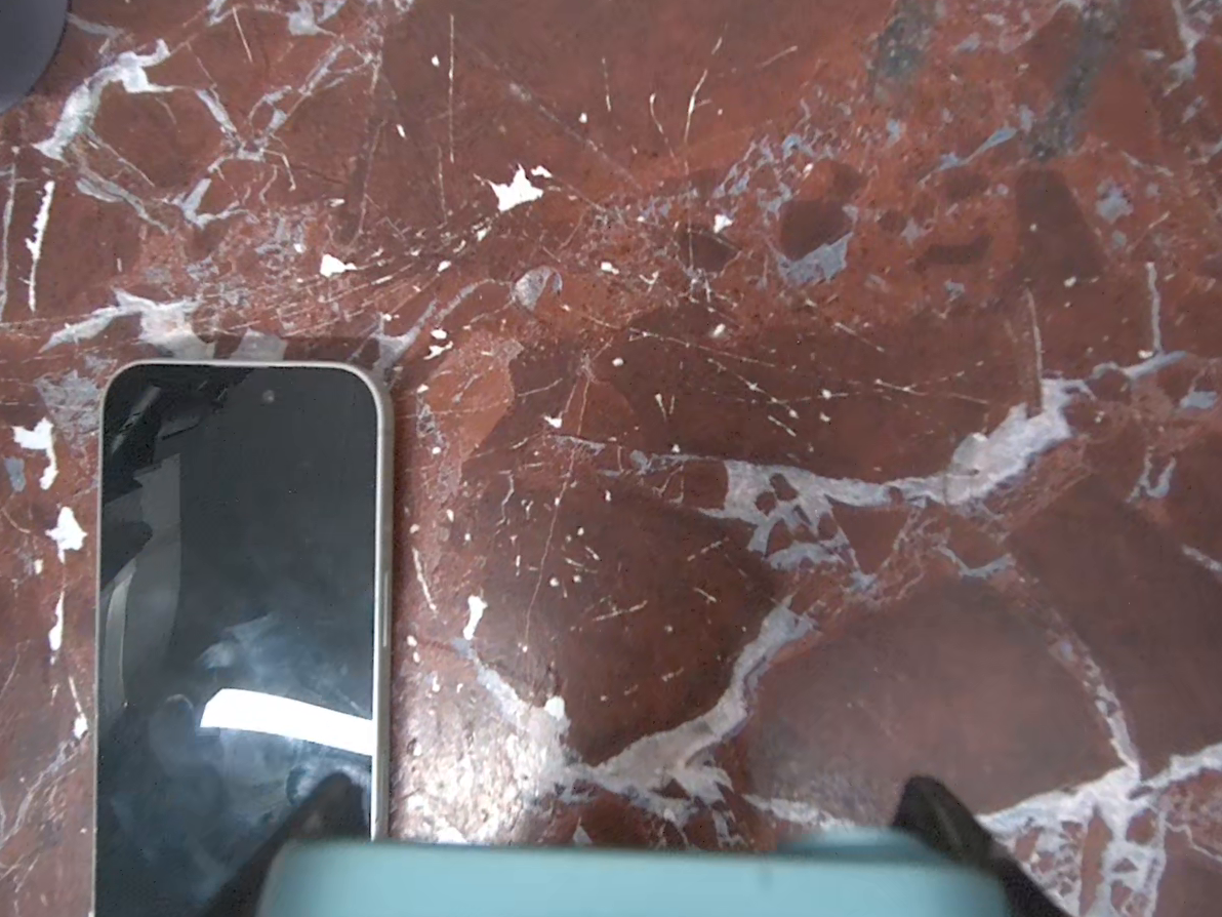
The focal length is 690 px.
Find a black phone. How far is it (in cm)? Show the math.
Position in the image: (246, 455)
Edges: (98, 676), (387, 679)
Apparent size = √((387 − 98)² + (679 − 676)²) = 289 px
Real size ≈ 7.2 cm
Distance from the camera = focal length × real size / apparent size = 690 × 7.2 / 289 = 17.2 cm
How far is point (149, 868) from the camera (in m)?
0.17
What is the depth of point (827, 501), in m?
0.17
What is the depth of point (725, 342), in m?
0.17
